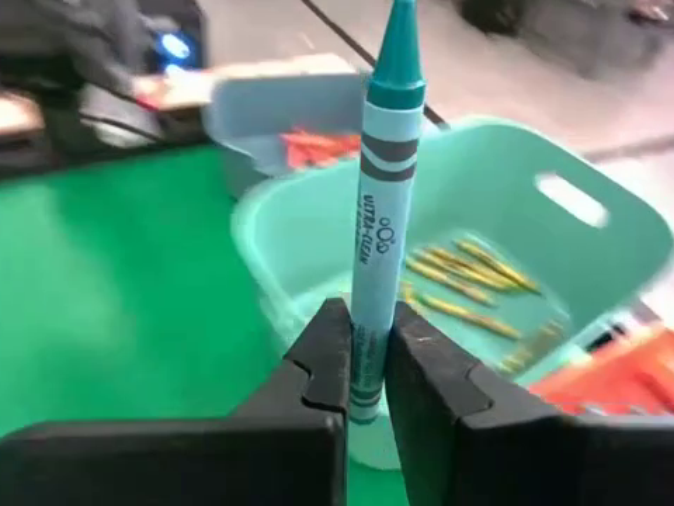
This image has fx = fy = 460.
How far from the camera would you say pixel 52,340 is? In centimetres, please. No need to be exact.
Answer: 34 centimetres, roughly.
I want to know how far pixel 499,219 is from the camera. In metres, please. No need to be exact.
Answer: Maybe 0.43 metres.
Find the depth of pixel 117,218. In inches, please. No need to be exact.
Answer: That's 17 inches.
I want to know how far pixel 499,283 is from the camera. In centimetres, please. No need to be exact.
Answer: Somewhere near 41 centimetres.
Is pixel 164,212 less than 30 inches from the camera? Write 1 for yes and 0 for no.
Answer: 1
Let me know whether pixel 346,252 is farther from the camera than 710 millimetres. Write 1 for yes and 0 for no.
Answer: 0
